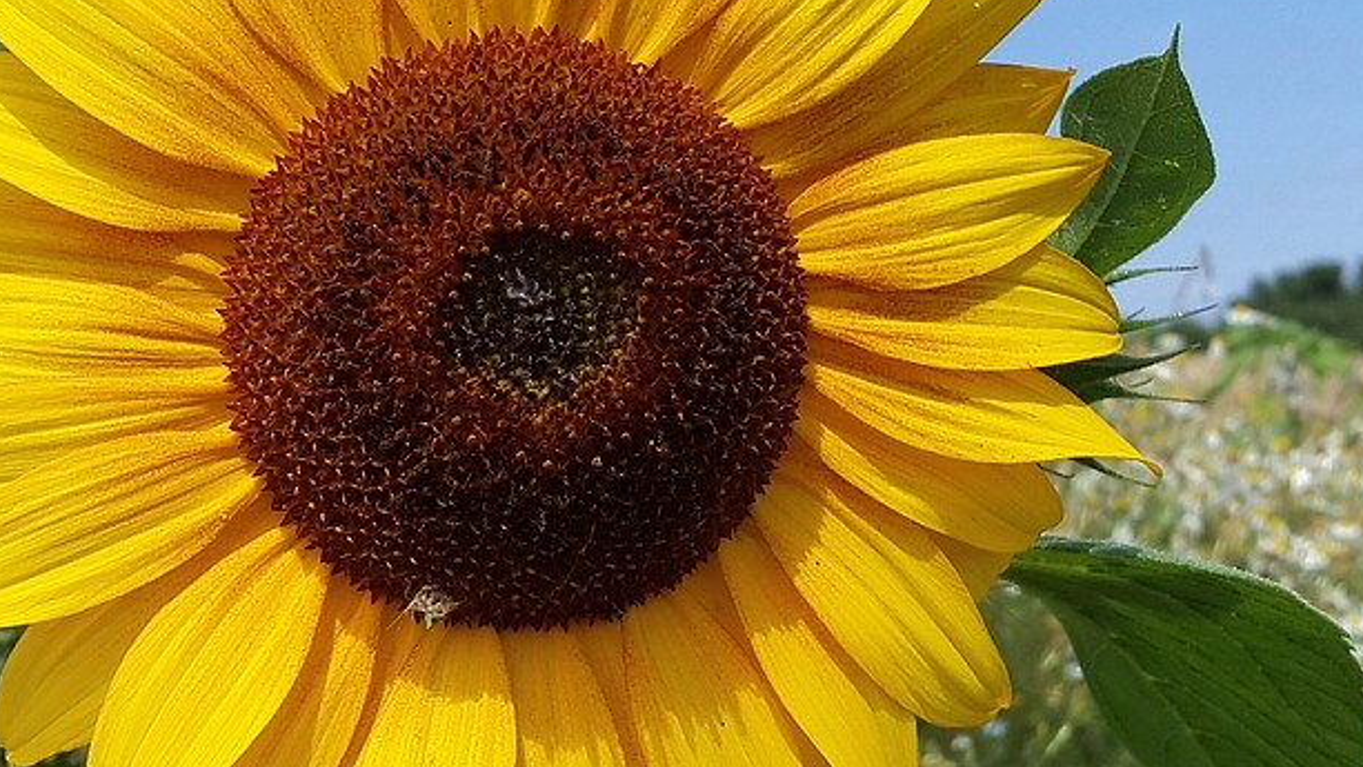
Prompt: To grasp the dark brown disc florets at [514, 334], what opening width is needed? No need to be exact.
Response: 79mm

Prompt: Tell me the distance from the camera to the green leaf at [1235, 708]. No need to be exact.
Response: 382mm

